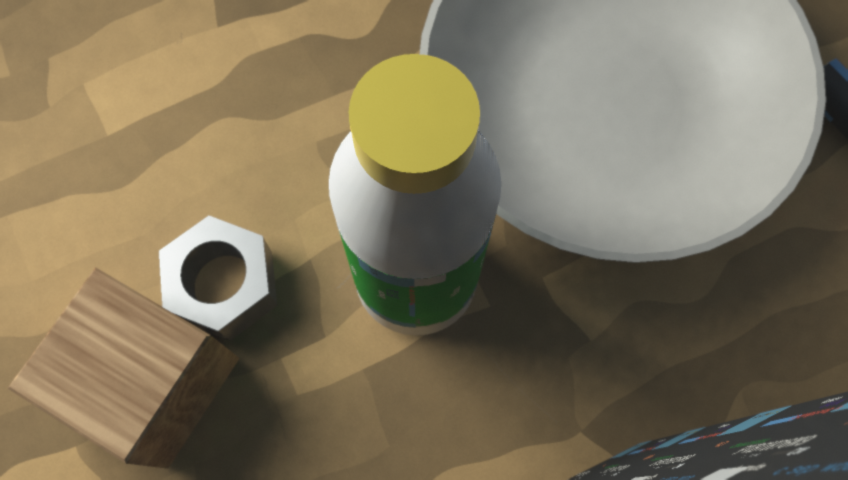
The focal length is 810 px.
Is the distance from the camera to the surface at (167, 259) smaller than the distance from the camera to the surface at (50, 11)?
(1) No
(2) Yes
(2) Yes
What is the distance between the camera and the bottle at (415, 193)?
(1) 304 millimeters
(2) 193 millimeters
(2) 193 millimeters
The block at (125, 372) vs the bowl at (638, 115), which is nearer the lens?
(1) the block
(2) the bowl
(1) the block
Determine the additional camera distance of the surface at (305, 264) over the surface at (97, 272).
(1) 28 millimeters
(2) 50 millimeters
(2) 50 millimeters
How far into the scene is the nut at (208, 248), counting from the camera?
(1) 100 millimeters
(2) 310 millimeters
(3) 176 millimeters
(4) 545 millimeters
(2) 310 millimeters
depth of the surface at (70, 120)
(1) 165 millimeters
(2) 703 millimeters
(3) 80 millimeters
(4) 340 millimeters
(4) 340 millimeters
